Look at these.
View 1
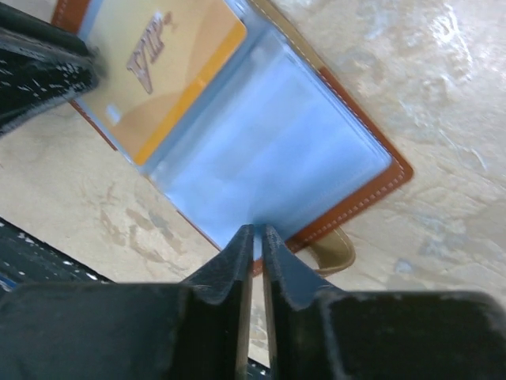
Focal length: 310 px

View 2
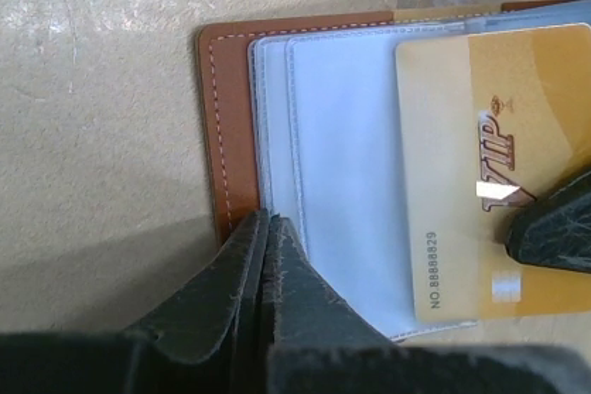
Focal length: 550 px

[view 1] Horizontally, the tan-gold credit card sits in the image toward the left.
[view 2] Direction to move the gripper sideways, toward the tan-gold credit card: right.
